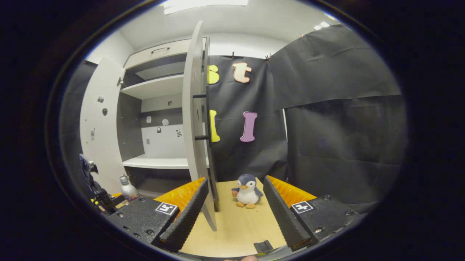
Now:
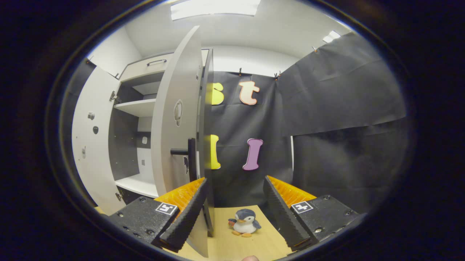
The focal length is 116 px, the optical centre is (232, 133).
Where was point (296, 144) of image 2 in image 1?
[287, 115]
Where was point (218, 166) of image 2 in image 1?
[217, 138]
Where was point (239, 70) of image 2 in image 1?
[232, 53]
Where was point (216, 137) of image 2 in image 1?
[214, 112]
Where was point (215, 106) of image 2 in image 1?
[212, 85]
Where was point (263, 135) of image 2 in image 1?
[257, 109]
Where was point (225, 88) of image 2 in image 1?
[220, 69]
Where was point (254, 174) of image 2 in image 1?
[251, 146]
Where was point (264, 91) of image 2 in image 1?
[256, 71]
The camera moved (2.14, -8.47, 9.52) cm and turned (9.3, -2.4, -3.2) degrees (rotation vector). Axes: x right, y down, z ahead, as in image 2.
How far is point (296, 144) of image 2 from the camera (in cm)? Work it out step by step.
Same point in image 1: (287, 115)
Lens distortion: too large to triangulate
Estimated depth ≈ 81.4 cm
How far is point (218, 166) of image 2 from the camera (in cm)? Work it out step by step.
Same point in image 1: (217, 138)
Lens distortion: too large to triangulate
Estimated depth ≈ 91.4 cm
